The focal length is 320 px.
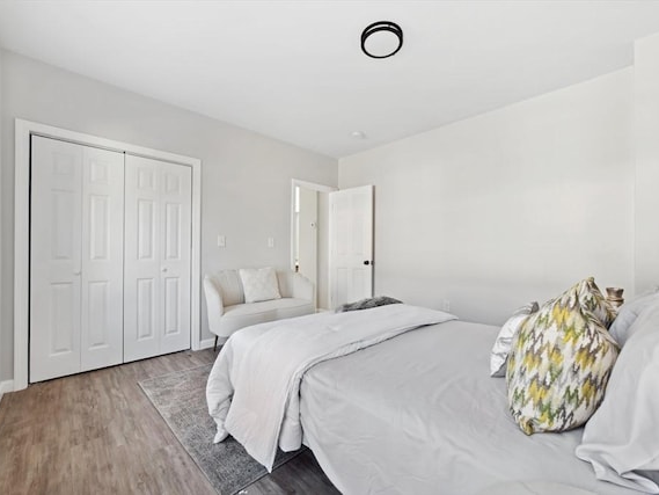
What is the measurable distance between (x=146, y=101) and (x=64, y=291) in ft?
6.21

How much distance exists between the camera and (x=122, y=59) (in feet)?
8.38

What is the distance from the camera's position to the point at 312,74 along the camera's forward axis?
2722mm

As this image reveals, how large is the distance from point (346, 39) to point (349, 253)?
2.96 meters

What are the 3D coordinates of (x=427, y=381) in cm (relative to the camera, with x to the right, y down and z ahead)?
(38, 52, 122)

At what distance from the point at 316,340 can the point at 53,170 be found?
267 cm

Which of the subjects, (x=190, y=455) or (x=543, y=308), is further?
(x=190, y=455)

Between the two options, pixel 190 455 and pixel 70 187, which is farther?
pixel 70 187

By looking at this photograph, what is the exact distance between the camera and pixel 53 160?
2653mm

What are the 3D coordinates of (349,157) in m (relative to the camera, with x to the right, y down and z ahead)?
(0.32, -1.41, 4.91)

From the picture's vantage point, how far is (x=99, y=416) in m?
2.07

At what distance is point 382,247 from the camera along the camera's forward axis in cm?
441

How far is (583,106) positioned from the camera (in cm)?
275

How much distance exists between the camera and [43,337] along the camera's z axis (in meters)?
2.60

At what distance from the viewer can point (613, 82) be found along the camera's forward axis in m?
2.59

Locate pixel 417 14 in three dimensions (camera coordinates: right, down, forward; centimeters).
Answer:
(57, -149, 201)

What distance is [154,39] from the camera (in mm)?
2305

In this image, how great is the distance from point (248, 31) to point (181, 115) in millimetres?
1547

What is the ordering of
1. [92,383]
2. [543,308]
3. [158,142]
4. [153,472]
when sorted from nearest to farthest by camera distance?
[543,308] < [153,472] < [92,383] < [158,142]

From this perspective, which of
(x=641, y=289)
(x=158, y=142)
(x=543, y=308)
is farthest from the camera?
(x=158, y=142)

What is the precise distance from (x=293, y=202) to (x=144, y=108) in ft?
6.42

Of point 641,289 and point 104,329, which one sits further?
point 104,329

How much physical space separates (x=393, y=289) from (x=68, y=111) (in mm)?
3822
